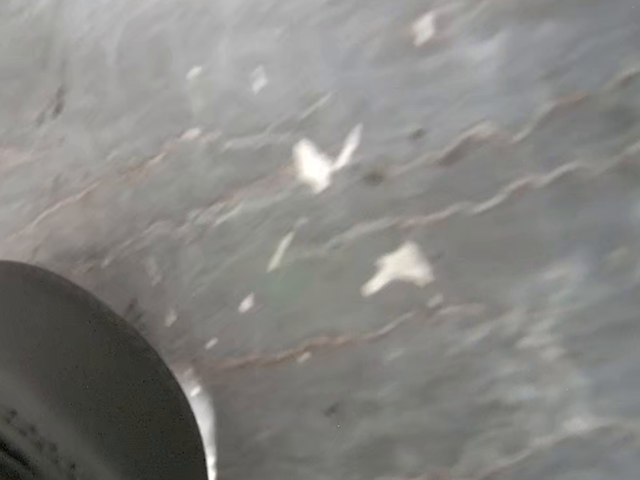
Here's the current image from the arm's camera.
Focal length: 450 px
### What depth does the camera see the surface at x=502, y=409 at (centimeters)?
Approx. 9.0 cm

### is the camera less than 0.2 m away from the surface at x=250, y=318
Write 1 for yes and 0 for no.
1

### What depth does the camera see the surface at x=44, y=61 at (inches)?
Approx. 4.1 in

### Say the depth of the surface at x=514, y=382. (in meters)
Approx. 0.089 m

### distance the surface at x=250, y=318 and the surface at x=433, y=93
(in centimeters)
Approx. 5.2 cm

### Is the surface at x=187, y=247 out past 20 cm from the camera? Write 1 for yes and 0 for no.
0

